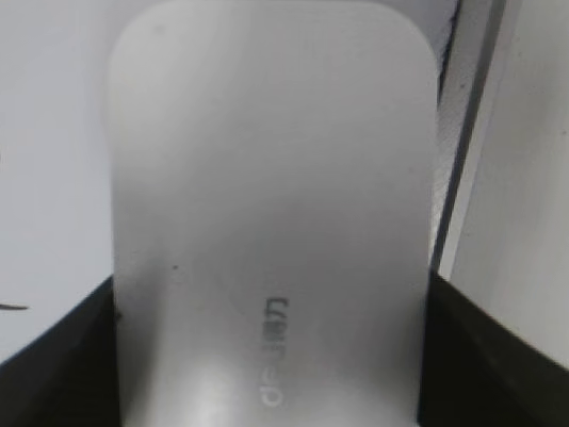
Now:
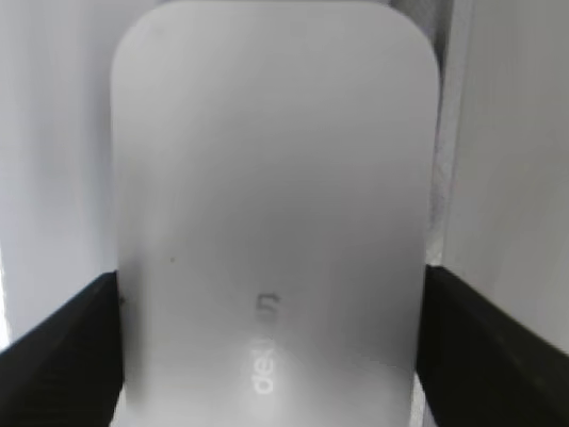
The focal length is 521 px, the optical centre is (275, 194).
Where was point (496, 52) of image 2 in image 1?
out of view
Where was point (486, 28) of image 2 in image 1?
out of view
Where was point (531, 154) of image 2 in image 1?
out of view
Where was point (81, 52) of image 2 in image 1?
out of view
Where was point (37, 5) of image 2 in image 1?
out of view
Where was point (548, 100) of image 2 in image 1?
out of view
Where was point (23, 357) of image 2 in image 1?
on the gripper
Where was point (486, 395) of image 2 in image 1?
on the gripper
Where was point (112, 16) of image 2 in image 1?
out of view
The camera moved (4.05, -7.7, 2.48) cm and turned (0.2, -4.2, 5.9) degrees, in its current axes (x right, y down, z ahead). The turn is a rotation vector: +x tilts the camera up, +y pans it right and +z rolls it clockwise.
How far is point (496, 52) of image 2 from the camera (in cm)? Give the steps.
In image 1: out of view, so can't triangulate
Estimated depth ~ 12.6 cm
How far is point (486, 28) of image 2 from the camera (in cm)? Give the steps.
In image 1: out of view, so can't triangulate
Estimated depth ~ 12.5 cm
